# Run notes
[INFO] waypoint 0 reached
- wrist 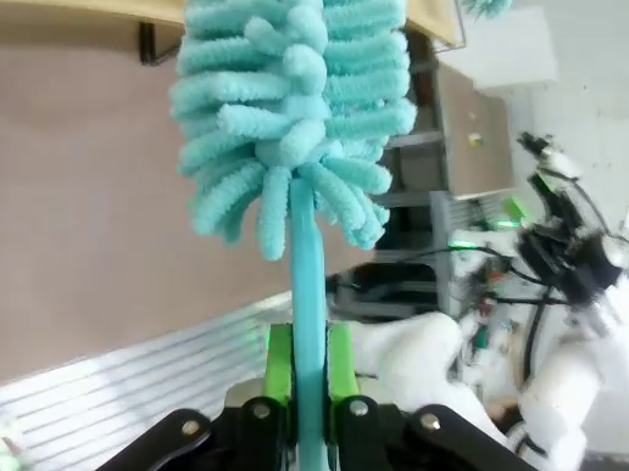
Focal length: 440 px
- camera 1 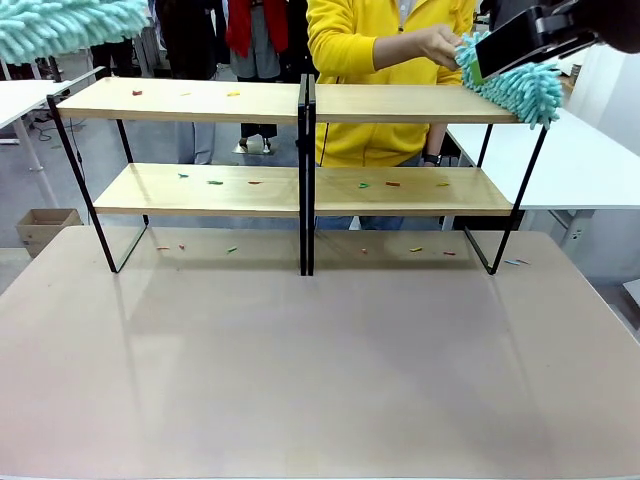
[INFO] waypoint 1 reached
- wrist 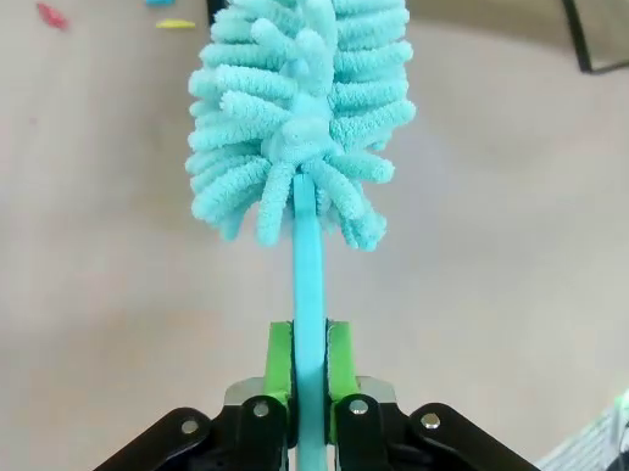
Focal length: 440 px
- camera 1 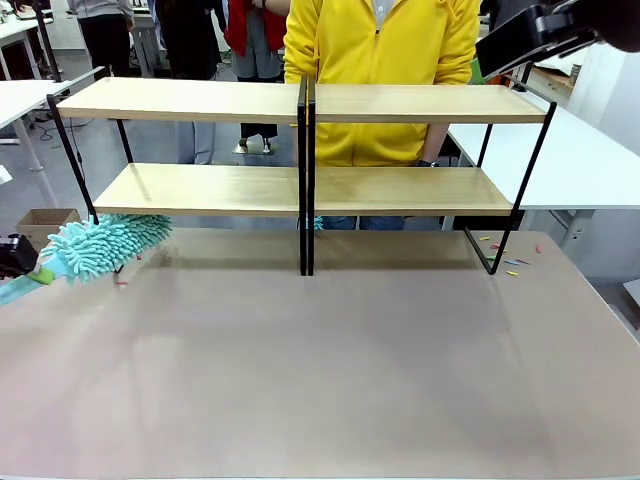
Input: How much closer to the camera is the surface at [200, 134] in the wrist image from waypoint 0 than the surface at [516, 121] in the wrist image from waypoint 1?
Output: 0.233 m
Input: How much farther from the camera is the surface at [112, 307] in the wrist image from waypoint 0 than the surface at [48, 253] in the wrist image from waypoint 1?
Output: 0.366 m
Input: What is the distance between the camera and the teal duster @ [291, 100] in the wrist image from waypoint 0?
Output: About 0.119 m
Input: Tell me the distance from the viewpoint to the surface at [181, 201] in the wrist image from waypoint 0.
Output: About 0.675 m
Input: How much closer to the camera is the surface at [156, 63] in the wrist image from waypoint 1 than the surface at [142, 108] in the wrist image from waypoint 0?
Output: 0.386 m
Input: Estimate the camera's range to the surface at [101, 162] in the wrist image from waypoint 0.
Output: About 0.569 m
